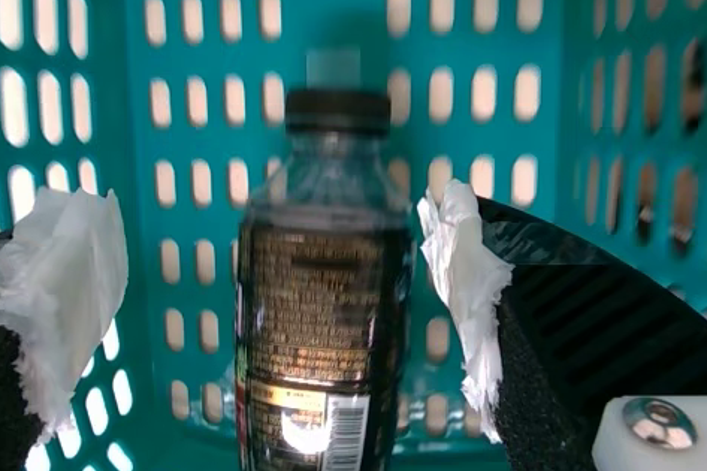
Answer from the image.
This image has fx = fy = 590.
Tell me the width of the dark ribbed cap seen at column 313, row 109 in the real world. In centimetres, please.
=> 1.5 cm
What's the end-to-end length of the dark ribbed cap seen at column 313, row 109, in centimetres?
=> 3.9 cm
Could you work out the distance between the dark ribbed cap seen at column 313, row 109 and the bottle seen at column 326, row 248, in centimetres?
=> 5.2 cm
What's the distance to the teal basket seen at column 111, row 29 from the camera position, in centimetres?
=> 25.7 cm
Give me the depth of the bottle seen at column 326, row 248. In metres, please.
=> 0.204 m
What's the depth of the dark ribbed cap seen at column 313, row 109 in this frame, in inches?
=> 8.5 in
